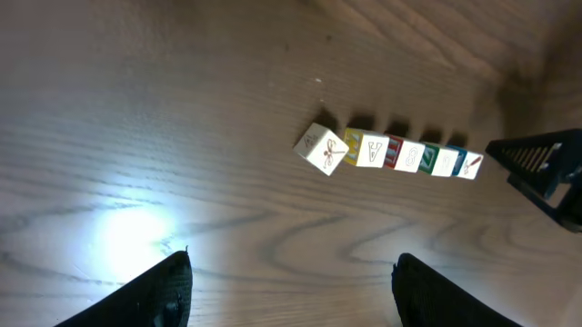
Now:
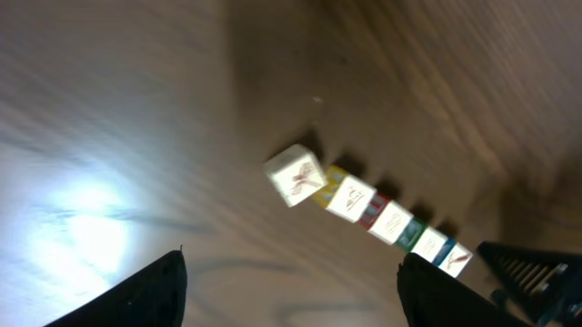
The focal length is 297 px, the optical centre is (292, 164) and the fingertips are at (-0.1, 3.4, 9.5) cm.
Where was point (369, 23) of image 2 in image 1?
out of view
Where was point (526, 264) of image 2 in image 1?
[529, 150]
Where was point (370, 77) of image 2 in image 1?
[356, 42]
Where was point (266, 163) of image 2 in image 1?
[296, 148]
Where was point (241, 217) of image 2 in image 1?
[290, 194]
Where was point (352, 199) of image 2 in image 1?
[373, 150]
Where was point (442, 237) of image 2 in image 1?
[454, 151]
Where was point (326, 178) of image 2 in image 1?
[347, 142]
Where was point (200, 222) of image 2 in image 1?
[261, 210]
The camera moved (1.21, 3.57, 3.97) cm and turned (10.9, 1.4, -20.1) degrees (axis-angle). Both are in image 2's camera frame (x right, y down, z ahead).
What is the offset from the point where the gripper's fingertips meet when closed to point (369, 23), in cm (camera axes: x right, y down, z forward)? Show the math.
Same point in image 1: out of view, so can't triangulate
Estimated depth ≈ 22.1 cm
Right of the camera = (x - centre x) × depth / focal length = (369 - 292) × 22.1 / 297 = 5.7 cm
Down from the camera = (y - centre y) × depth / focal length = (23 - 164) × 22.1 / 297 = -10.5 cm
From the fingertips = (right, down, depth) - fingertips = (5.7, -10.5, 22.1) - (-0.1, 3.4, 9.5) = (5.8, -13.9, 12.6) cm
Between the fingers? no
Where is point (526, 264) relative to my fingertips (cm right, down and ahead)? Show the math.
Same point in image 1: (529, 150)
Lens distortion: small
Without the rotation = (529, 150) rotated by (-10.9, -1.4, 20.1) degrees = (506, 288)
Disparity in y = 288 - 264 = 24 px
Pixels from centre = 288 - 164 = 124 px
Depth = (focal length × move down - pixels from centre × move ahead) / disparity = (297 × 3.57 - 124 × 3.97) / 24 = (1060.29 - 492.28) / 24 = 568.01 / 24 = 23.7 cm
Right of the camera ≈ 18.9 cm
Down from the camera ≈ 8.2 cm
From the fingertips = (right, down, depth) - fingertips = (18.9, 8.2, 23.7) - (-0.1, 3.4, 9.5) = (19.0, 4.8, 14.2) cm
Between the fingers? no
